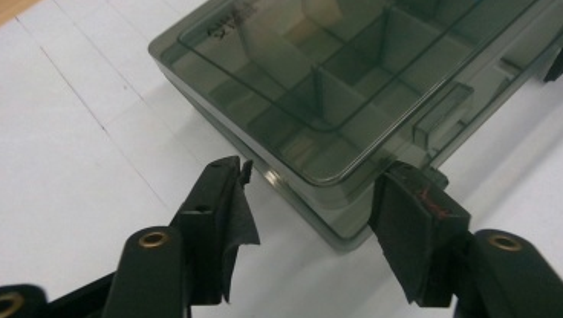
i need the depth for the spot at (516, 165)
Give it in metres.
Roughly 0.163m.
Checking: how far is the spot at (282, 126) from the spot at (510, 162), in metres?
Roughly 0.116m.
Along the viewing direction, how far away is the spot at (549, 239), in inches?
Roughly 5.8in.
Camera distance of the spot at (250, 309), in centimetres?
Roughly 15.0cm.
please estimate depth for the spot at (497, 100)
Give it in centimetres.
Roughly 13.1cm.
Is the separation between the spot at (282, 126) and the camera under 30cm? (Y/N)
Y.
